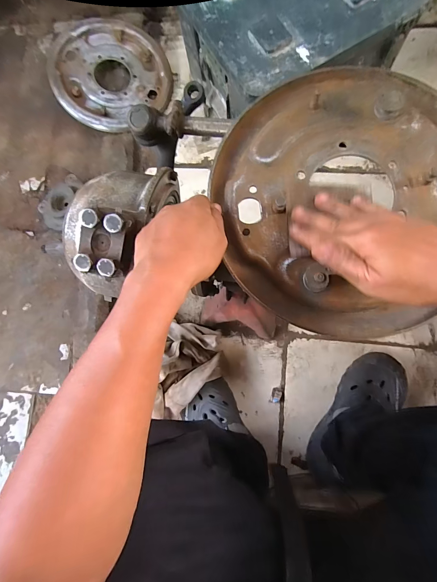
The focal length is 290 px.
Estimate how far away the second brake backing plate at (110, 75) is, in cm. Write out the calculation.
Edges: (47, 75), (173, 75)
Real size ≈ 32.3 cm
Size in pixels = 173 - 47 = 126 px
Depth = focal length * real size / size in pixels = 290 * 32.3 / 126 = 74.3 cm
